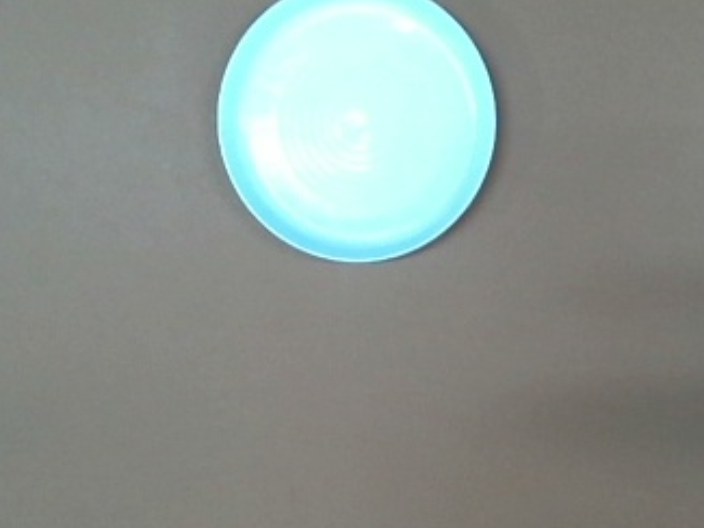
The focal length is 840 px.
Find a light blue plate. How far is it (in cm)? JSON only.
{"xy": [356, 94], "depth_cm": 56.8}
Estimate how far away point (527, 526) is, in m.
0.612
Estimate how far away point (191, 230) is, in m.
0.587
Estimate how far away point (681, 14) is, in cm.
56.2
